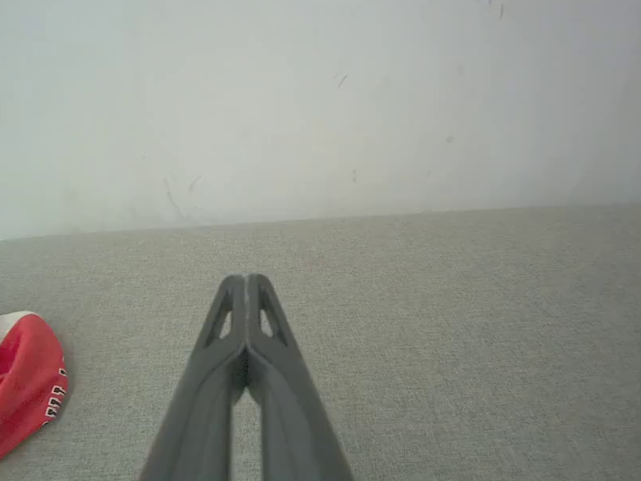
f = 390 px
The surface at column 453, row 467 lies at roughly 21.6 cm from the camera.
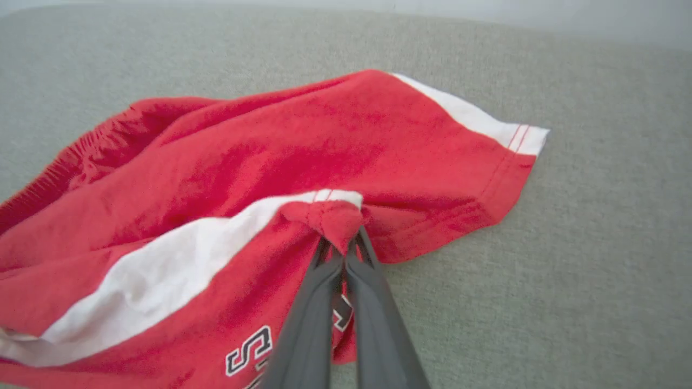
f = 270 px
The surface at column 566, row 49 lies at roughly 21.4 cm from the camera.
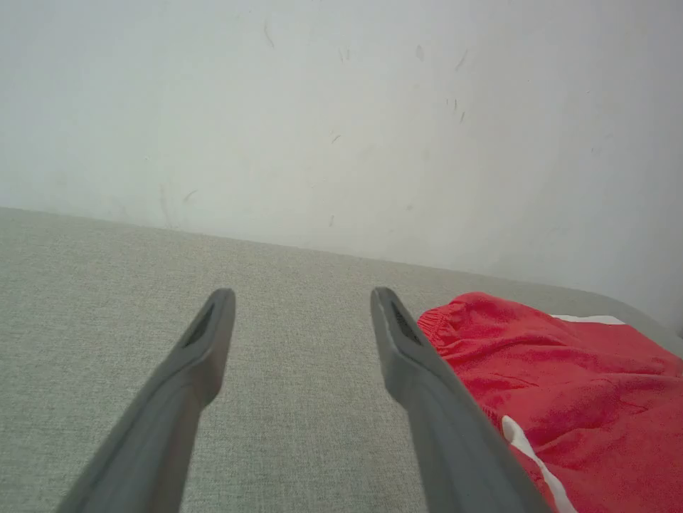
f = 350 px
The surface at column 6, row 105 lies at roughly 39.4 cm from the camera.
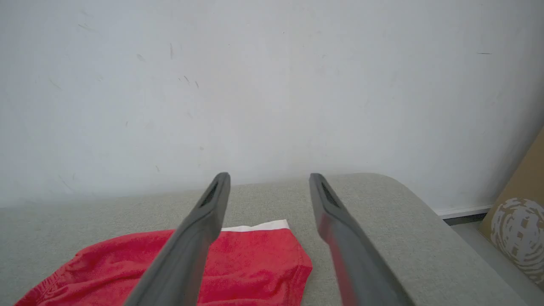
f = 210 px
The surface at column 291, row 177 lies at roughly 56.1 cm from the camera.
